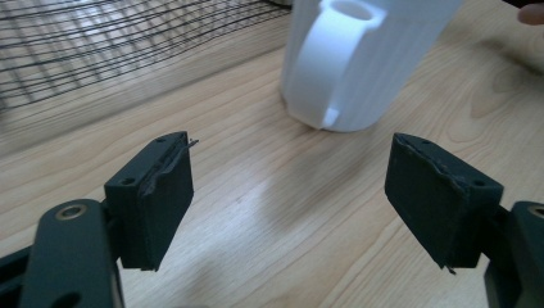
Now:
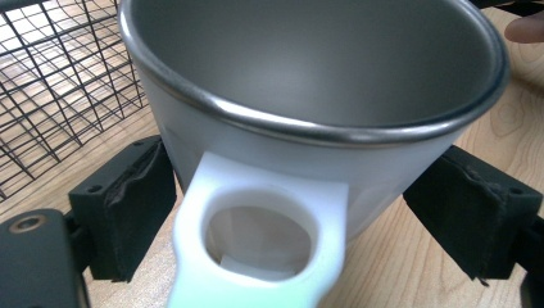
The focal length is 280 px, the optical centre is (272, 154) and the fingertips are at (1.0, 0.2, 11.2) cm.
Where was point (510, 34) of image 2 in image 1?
[521, 19]
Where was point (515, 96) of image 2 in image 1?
[518, 73]
